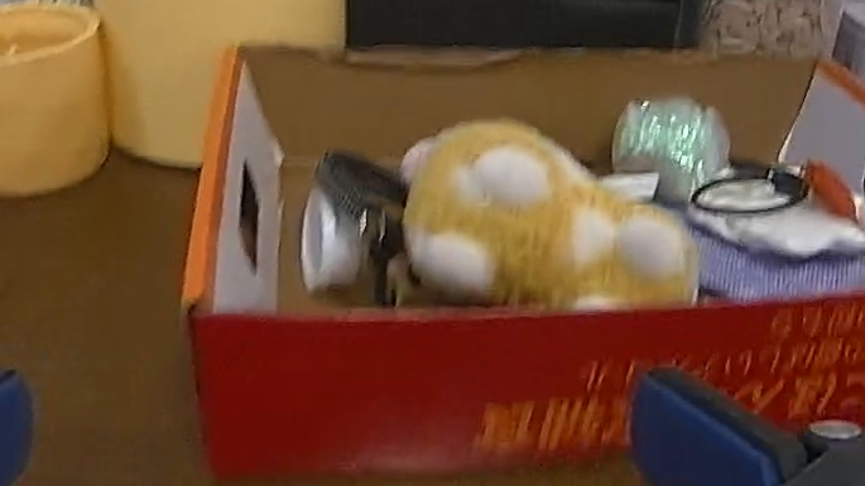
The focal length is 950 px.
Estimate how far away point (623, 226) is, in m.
0.29
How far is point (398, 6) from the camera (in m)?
0.61
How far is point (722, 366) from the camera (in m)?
0.28
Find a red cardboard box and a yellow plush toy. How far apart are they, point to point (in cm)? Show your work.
Red cardboard box: pixel (307, 384), depth ~ 27.5 cm
Yellow plush toy: pixel (503, 219), depth ~ 29.3 cm
Gap across the image ~ 7.8 cm
Depth gap = 29.3 - 27.5 = 1.8 cm
Total distance = sqrt(gap across the image**2 + depth gap**2) = sqrt(7.8**2 + 1.8**2) = 8.0 cm
